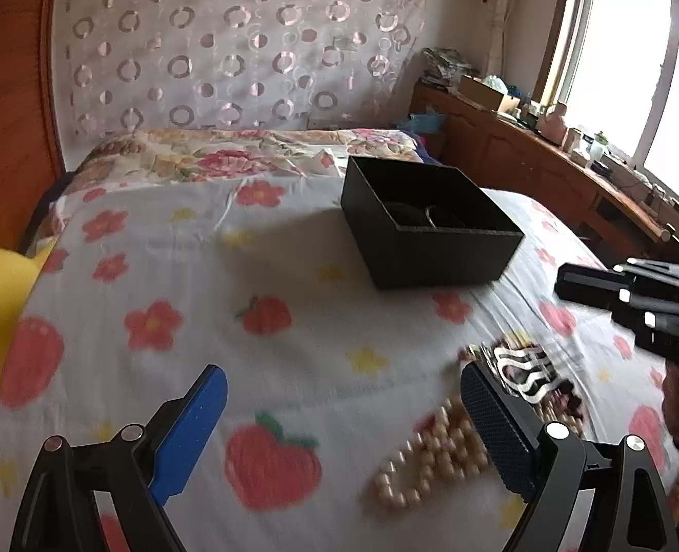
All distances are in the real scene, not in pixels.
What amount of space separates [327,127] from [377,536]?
2.198 metres

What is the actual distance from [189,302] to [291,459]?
0.125 m

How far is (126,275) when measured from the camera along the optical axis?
209 mm

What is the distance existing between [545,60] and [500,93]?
501mm

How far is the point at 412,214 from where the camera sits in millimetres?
317

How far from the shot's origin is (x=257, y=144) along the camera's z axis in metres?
1.116

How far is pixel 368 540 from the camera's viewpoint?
0.111 metres

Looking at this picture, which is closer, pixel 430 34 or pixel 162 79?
pixel 162 79

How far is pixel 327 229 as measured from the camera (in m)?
0.289

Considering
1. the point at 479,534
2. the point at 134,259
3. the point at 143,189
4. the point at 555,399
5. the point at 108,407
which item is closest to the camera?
the point at 479,534

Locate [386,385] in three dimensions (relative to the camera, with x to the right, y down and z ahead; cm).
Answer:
(2.8, 6.5, 18.0)

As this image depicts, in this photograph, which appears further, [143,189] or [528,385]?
[143,189]

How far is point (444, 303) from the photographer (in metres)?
0.241

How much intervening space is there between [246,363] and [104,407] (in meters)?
0.095

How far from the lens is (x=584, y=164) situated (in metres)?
1.085

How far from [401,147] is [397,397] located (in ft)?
4.078

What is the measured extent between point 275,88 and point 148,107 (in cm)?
81.0

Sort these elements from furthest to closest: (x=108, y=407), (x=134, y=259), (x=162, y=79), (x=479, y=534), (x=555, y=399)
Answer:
(x=162, y=79)
(x=134, y=259)
(x=555, y=399)
(x=108, y=407)
(x=479, y=534)

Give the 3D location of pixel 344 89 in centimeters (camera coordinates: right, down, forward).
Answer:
(3.1, -122.7, 181.9)

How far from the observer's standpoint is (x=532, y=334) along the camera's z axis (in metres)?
0.229

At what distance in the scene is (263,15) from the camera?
1324 millimetres

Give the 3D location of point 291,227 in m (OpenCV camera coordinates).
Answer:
(-0.044, -0.044, 0.282)

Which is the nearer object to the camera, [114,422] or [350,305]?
[114,422]
